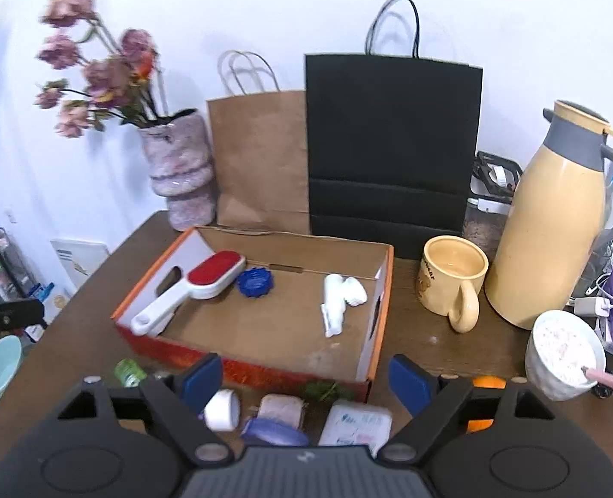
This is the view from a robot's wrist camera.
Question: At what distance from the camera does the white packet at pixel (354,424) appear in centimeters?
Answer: 26.6 cm

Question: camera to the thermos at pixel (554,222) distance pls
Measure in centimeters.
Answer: 29.8 cm

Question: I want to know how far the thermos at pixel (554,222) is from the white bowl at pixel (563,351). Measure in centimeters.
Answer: 16.0 cm

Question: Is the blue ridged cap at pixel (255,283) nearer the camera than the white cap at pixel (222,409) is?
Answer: no

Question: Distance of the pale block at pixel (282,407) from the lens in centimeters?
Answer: 29.5 cm

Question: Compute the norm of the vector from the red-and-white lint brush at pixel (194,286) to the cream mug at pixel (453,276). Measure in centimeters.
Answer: 34.7 cm

